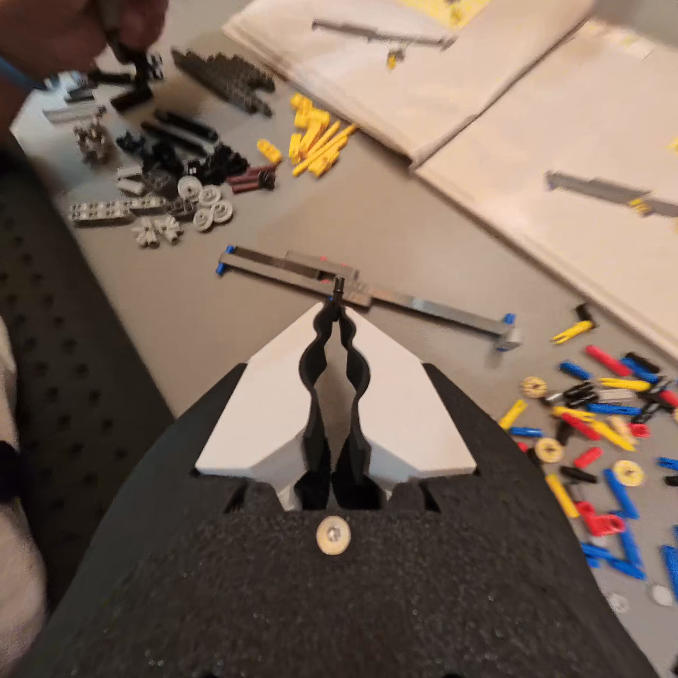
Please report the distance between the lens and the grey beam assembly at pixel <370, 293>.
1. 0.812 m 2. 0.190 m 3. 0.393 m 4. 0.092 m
2
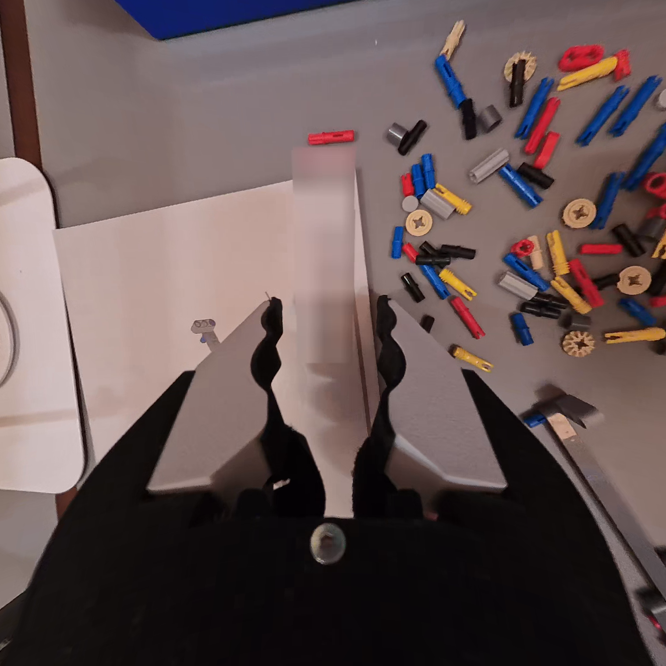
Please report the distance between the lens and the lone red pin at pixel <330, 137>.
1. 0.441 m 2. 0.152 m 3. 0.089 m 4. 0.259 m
2
